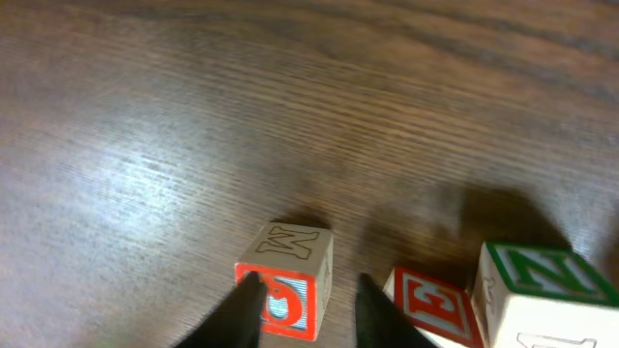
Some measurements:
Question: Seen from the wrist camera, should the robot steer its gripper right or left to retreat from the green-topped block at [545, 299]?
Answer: Left.

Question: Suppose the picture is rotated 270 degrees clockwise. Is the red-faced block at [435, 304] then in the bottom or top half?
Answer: Top.

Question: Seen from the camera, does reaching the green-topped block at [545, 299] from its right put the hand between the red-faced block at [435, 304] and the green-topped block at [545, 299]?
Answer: No.

